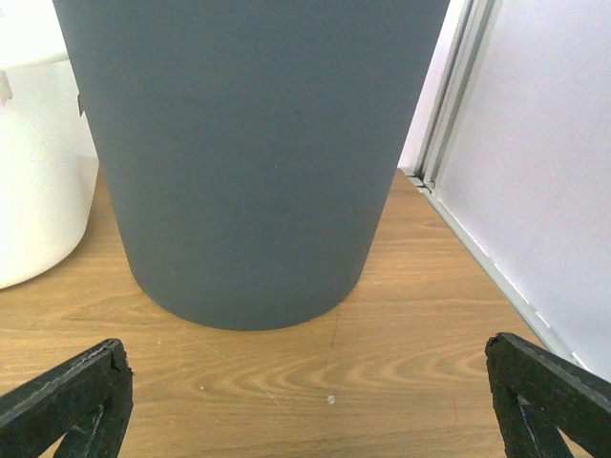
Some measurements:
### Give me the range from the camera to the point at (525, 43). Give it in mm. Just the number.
365

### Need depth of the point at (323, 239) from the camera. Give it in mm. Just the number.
207

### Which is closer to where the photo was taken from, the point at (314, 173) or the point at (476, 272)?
point at (314, 173)

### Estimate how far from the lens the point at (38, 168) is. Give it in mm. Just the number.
215

